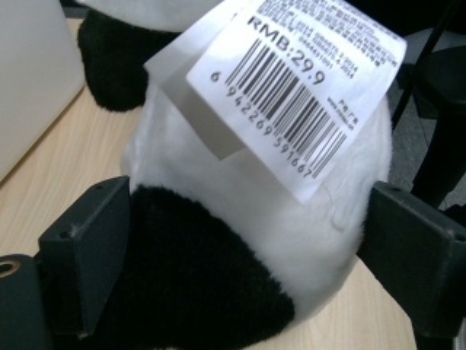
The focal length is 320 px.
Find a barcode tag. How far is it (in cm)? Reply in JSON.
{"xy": [291, 75], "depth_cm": 9.2}
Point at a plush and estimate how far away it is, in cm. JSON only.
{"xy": [241, 254], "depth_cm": 8.9}
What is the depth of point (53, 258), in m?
0.06
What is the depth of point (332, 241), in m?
0.10
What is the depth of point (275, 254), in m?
0.09
